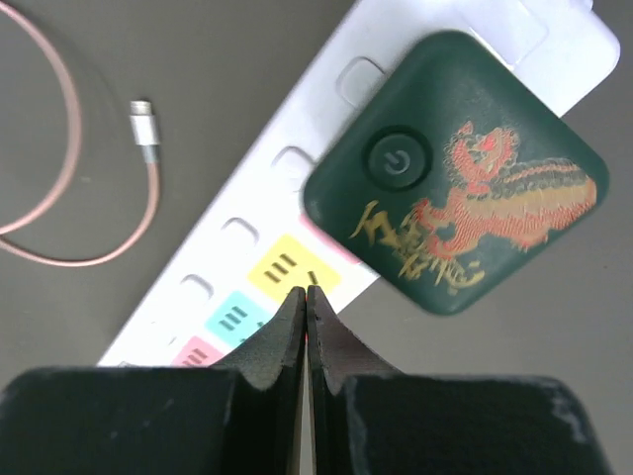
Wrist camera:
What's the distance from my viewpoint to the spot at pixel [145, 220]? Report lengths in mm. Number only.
216

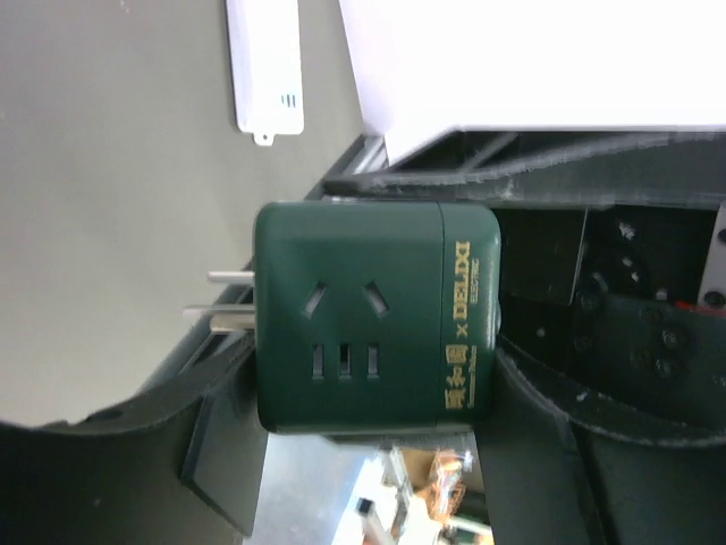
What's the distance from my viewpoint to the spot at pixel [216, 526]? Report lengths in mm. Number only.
88

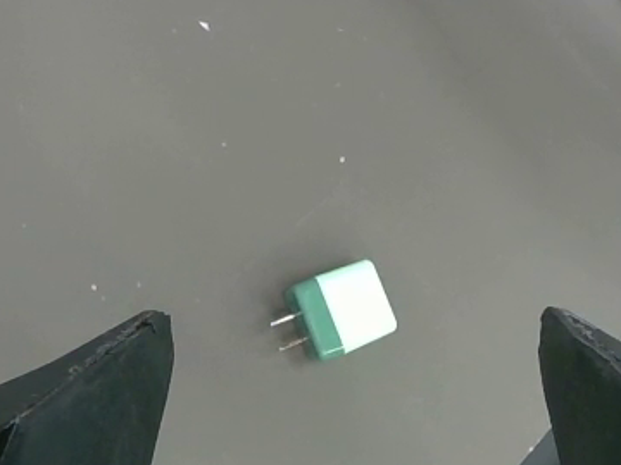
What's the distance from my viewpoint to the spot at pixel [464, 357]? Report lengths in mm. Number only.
373

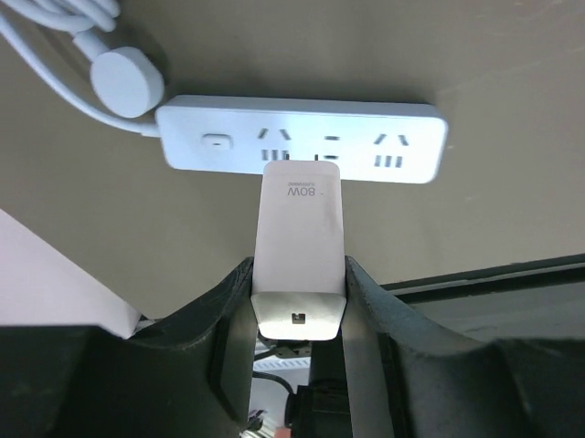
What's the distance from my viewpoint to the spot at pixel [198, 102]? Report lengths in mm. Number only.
215

